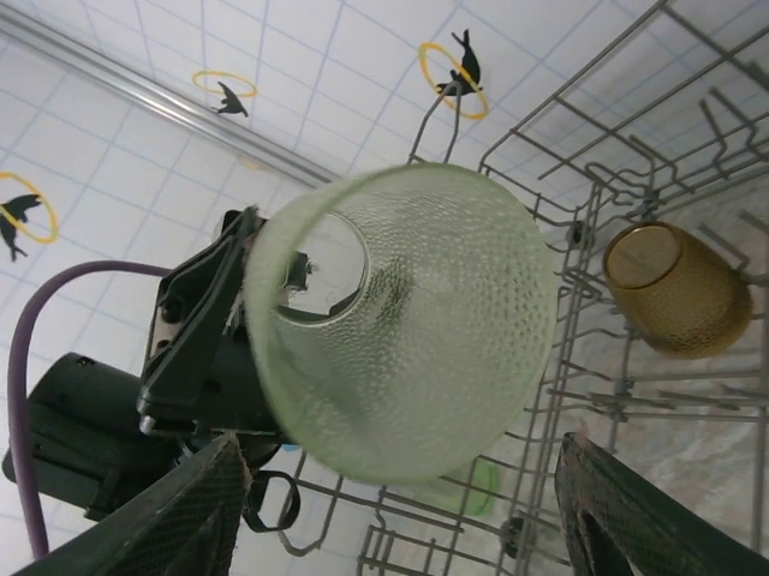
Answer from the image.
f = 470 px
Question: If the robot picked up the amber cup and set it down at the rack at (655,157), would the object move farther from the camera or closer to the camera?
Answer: Farther

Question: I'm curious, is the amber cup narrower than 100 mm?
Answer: Yes

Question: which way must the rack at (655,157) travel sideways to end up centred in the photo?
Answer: Left

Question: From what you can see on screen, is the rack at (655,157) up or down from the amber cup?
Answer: Up

